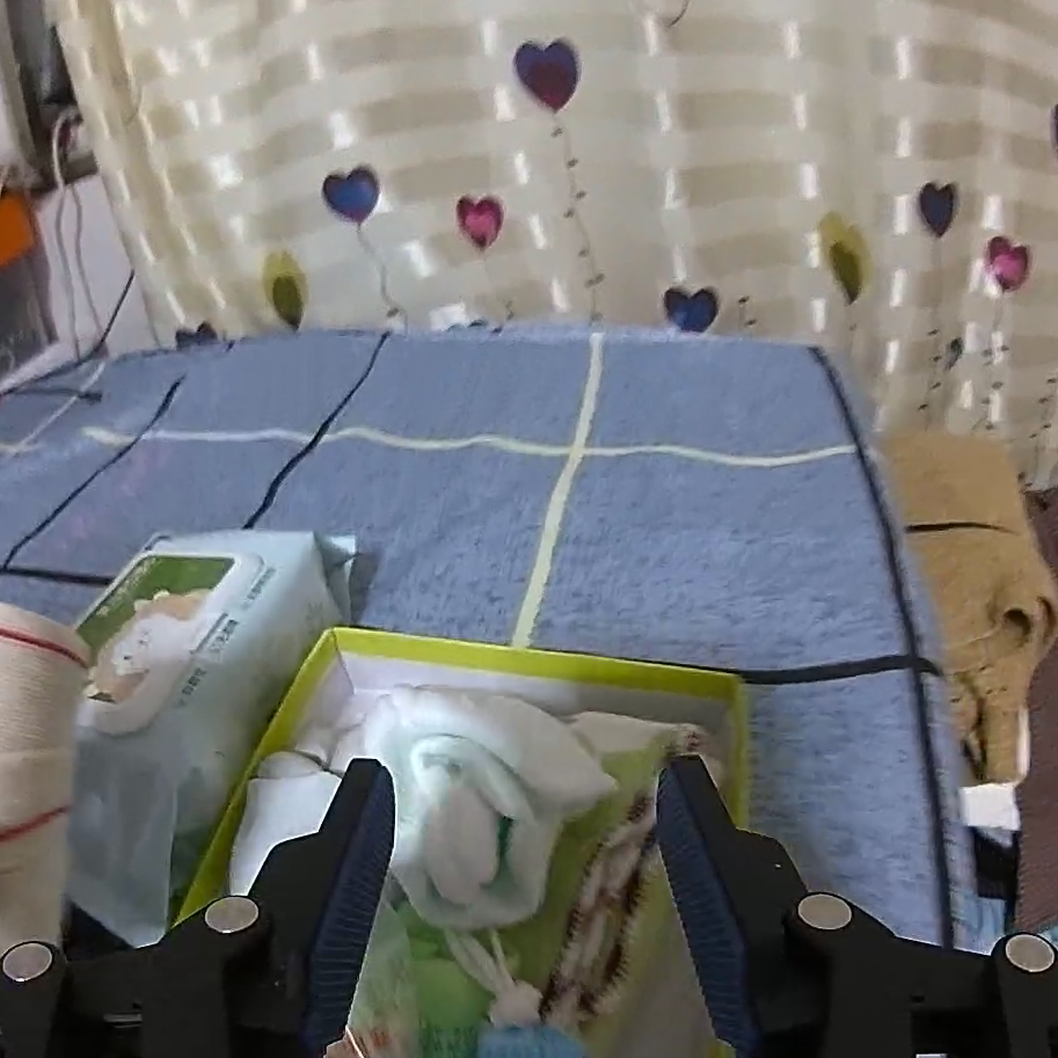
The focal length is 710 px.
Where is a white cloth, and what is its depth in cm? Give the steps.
Location: (487, 774)
Endpoints: (364, 739), (550, 857)
Size in pixels = sqrt((550 - 364)^2 + (857 - 739)^2) = 220 px
Real size ≈ 5.7 cm
Depth = focal length * real size / size in pixels = 710 * 5.7 / 220 = 18.4 cm
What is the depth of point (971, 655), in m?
0.377
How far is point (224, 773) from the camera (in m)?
0.207
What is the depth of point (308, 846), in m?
0.092
